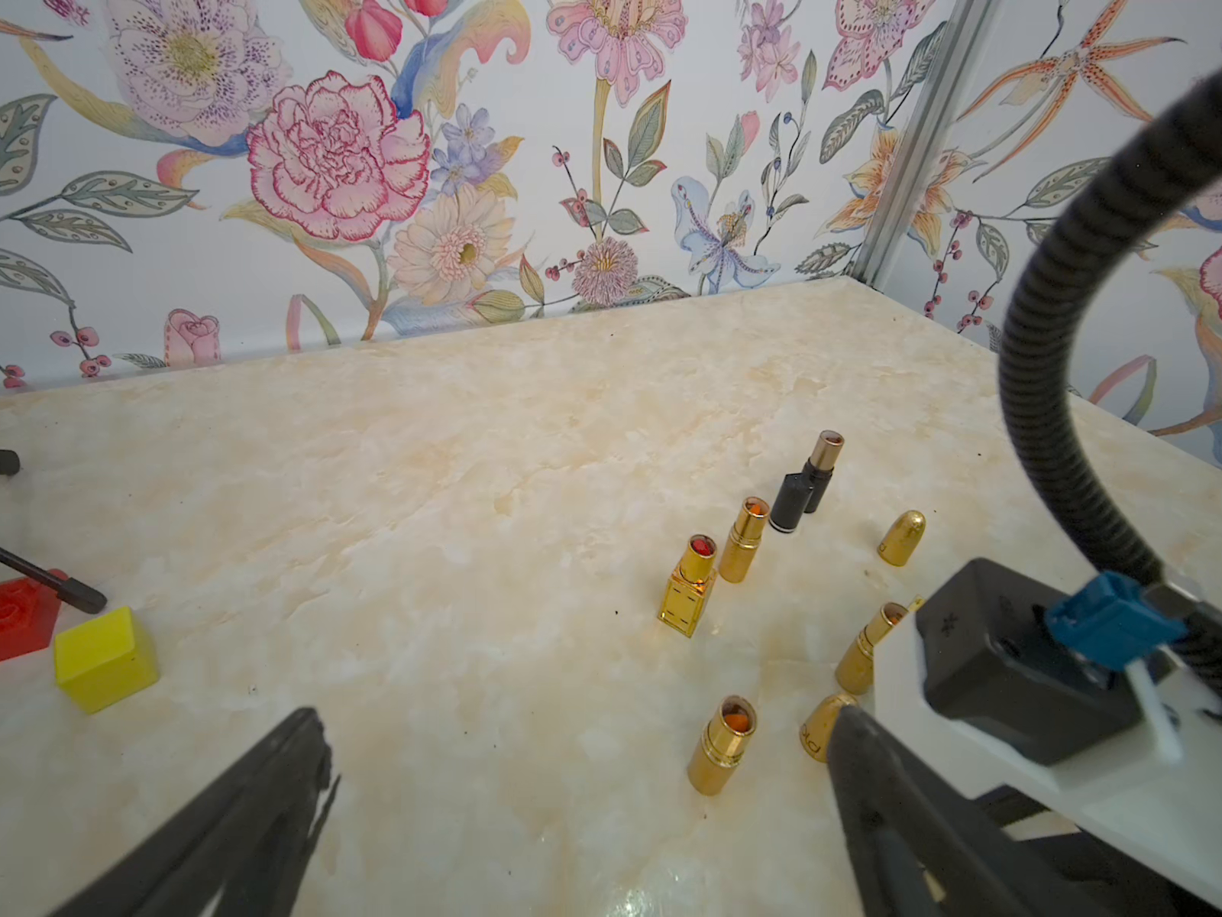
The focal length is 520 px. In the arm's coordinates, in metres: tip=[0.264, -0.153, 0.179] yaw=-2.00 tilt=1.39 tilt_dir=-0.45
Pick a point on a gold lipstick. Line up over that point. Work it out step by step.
Gold lipstick: pixel (746, 536)
Going straight down, the gripper lands: below the picture
Gap right in the picture ≈ 0.117 m
Gap up in the picture ≈ 0.180 m
Picture right, in the arm's axes = (cos(yaw), sin(yaw)) = (cos(-2.00), sin(-2.00)) = (-0.416, -0.909)
Picture up, in the arm's axes = (-sin(yaw), cos(yaw)) = (0.909, -0.416)
Move = gap right × picture right + gap up × picture up = 0.117 × (-0.416, -0.909) + 0.180 × (0.909, -0.416) = (0.115, -0.181) m
New position = tip + move = (0.264, -0.153) + (0.115, -0.181) = (0.379, -0.334) m
Length of the move = √(0.115² + (-0.181)²) = 0.214 m
Lined up already (within 0.02 m)? 0.214 ≥ 0.02, so no
